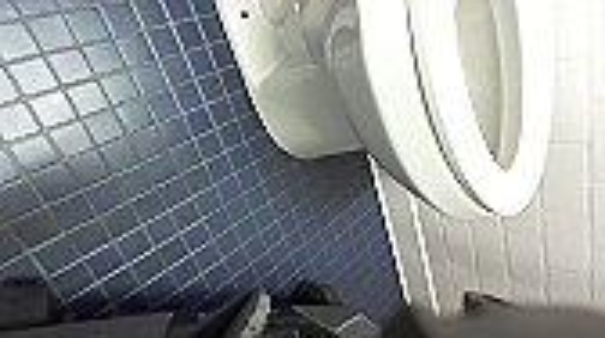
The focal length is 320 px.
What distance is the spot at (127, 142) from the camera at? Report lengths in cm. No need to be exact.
Approx. 57 cm.
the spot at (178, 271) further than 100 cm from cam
No.
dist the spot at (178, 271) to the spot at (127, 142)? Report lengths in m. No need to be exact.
Approx. 0.27 m.
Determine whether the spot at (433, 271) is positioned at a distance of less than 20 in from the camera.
No.
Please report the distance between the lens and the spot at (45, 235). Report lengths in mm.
Approx. 506 mm.
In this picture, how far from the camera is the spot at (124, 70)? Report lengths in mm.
Approx. 563 mm.
